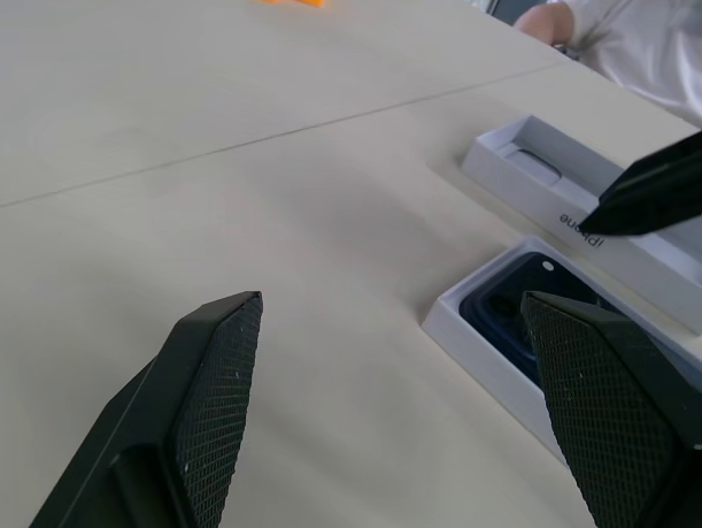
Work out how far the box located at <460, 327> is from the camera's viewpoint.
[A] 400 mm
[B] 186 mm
B
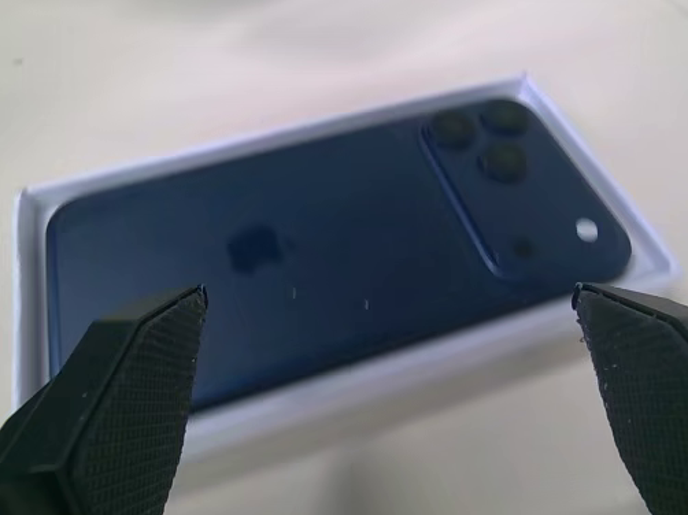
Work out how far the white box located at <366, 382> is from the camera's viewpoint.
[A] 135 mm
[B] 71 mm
A
